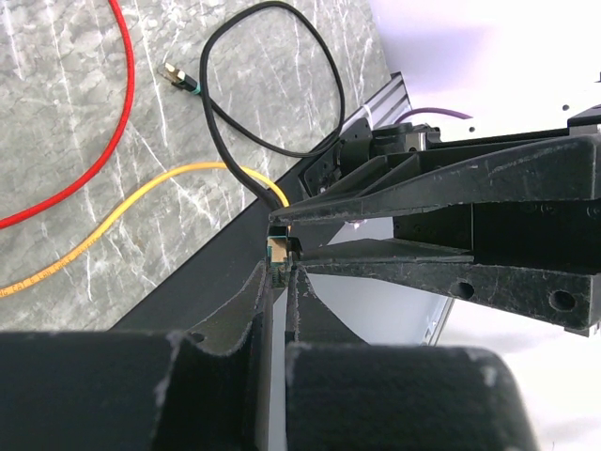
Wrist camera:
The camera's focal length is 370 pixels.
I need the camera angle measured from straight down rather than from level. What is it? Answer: 49 degrees
